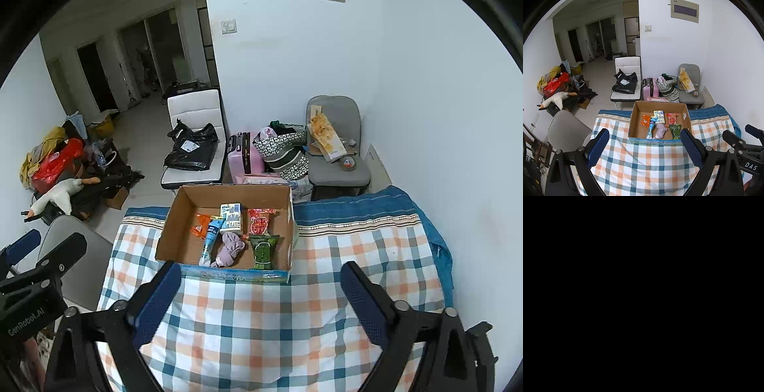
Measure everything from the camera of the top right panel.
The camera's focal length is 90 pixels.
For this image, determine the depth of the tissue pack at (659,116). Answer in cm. The camera sees the tissue pack at (659,116) at a depth of 57.2 cm.
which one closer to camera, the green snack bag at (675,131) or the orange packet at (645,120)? In this photo, of the green snack bag at (675,131) and the orange packet at (645,120), the one closer to the camera is the green snack bag.
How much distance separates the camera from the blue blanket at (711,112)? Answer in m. From the viewpoint of this photo, the blue blanket at (711,112) is 0.595 m away.
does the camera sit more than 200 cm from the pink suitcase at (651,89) No
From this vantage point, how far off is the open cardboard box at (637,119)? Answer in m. Looking through the camera, the open cardboard box at (637,119) is about 0.607 m away.
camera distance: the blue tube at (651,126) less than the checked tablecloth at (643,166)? No
